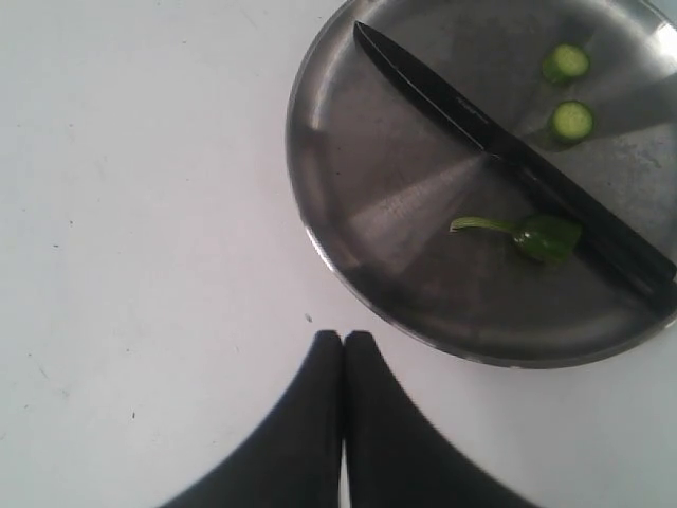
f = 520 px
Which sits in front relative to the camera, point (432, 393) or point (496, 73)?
Point (432, 393)
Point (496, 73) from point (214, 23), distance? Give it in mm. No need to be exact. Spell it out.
One hundred ninety-one millimetres
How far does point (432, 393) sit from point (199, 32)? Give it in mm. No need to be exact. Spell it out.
Two hundred seventy-three millimetres
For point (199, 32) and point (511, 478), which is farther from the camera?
Point (199, 32)
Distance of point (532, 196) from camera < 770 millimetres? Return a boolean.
True
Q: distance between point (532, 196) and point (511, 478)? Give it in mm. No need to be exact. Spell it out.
One hundred fifty-five millimetres
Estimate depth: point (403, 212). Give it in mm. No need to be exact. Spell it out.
Three hundred thirteen millimetres
